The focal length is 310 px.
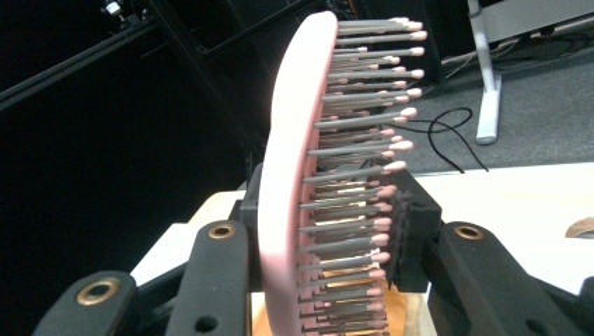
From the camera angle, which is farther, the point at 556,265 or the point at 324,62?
the point at 556,265

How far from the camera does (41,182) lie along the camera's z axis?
0.92 m

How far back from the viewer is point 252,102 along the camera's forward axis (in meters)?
1.38

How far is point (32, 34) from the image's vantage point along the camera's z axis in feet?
3.07

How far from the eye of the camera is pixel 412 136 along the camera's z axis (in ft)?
4.64

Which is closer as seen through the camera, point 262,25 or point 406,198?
point 406,198

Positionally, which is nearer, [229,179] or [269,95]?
[269,95]

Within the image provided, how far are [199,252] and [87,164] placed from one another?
117.9 cm

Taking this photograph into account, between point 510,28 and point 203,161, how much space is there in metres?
1.41

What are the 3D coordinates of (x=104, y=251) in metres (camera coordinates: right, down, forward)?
(-0.672, 0.294, 1.059)

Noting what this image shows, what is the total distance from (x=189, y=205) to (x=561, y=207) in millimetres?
1284

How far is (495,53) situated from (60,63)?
1872 mm

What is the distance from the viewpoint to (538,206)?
10.20 inches

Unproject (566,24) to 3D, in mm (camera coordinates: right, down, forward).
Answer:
(1308, -692, 1468)

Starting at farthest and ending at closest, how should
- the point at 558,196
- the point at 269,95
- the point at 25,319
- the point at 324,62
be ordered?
the point at 269,95 → the point at 25,319 → the point at 558,196 → the point at 324,62

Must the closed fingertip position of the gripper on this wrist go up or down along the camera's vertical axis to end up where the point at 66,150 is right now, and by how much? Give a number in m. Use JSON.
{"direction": "up", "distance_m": 0.061}

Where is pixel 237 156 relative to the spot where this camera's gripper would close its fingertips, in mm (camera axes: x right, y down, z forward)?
(-299, -62, 1392)

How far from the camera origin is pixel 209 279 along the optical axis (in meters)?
0.06

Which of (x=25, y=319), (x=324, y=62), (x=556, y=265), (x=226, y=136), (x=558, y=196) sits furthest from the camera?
(x=226, y=136)

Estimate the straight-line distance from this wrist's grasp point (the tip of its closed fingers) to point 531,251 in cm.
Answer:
19.6

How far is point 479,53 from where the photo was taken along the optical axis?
1.29 metres

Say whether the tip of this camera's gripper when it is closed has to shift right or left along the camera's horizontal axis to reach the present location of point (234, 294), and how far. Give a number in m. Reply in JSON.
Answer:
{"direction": "left", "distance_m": 0.020}

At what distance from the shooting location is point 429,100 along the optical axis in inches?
61.79

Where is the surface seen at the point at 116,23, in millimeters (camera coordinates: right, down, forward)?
(-669, -539, 1128)

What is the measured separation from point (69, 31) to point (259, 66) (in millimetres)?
651

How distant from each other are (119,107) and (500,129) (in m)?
1.44

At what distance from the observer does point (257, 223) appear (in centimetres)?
7.6
